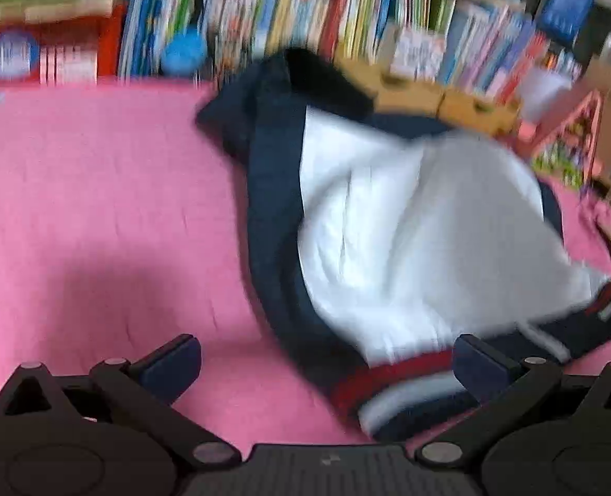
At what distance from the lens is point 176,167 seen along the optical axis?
1.237 feet

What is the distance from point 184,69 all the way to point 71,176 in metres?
0.283

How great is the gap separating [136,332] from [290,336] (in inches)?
3.74

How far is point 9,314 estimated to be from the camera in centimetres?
19.4

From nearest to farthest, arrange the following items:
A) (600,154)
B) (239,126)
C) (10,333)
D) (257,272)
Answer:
(10,333), (257,272), (239,126), (600,154)

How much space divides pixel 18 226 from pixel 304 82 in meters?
0.330

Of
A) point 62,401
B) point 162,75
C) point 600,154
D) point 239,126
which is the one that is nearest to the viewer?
point 62,401

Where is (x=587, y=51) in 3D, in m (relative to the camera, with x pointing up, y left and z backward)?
(0.508, -0.712, -0.710)

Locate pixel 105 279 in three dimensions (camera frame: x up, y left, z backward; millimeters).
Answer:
(-21, 137, -242)

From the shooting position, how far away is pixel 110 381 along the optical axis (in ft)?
0.269

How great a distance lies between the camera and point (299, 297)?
23.9 cm

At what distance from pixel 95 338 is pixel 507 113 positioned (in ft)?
2.947

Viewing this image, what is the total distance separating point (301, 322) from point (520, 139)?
0.766 meters

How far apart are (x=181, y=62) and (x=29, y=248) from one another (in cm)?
38.2

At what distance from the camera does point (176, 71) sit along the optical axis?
51.8cm

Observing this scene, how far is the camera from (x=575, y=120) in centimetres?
63.3

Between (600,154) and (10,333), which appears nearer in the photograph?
(10,333)

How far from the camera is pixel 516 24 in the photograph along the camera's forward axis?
67.6cm

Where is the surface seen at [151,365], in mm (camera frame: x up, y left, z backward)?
(-34, 45, -103)

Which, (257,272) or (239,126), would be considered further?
(239,126)

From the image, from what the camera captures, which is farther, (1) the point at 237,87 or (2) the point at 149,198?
(1) the point at 237,87

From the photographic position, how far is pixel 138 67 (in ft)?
1.703

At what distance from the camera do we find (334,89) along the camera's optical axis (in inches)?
16.02
